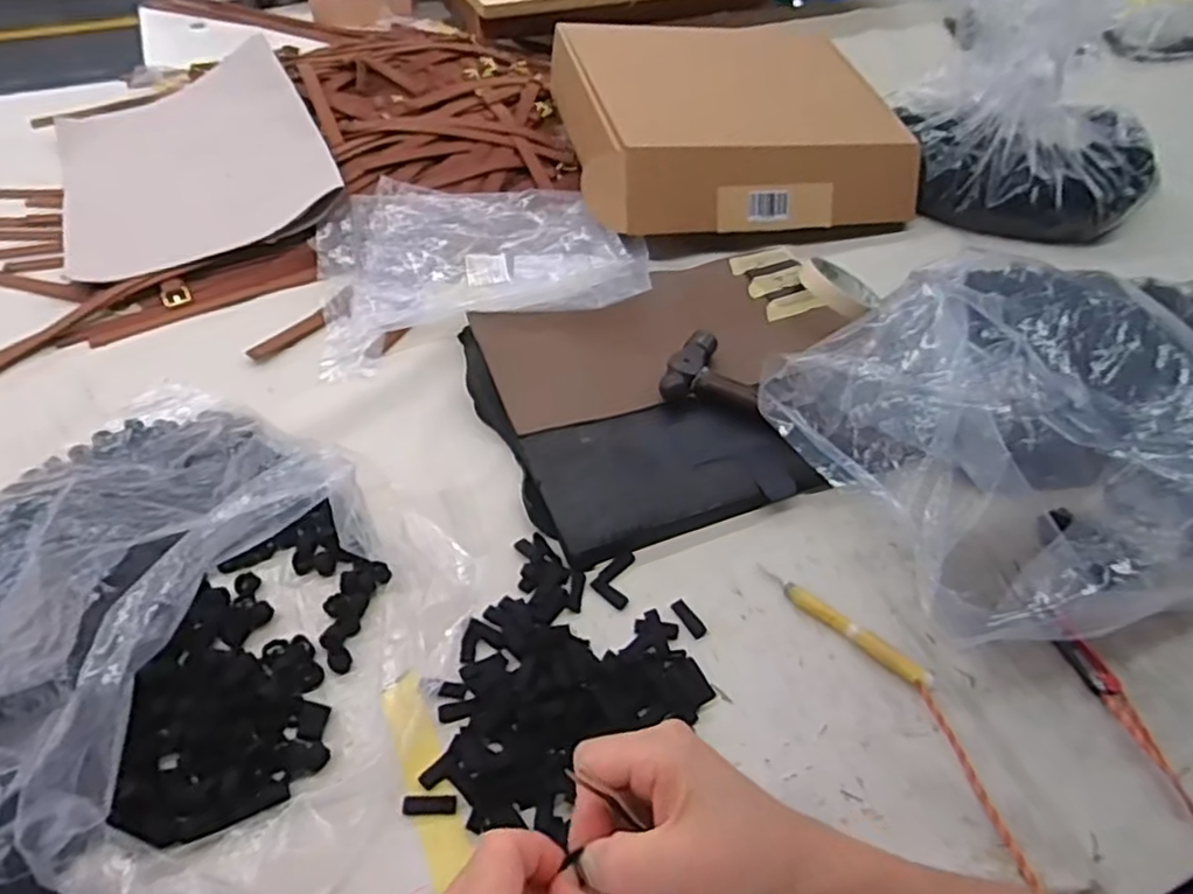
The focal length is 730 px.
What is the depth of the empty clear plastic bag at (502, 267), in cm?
70.4
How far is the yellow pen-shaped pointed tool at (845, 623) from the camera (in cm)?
49.2
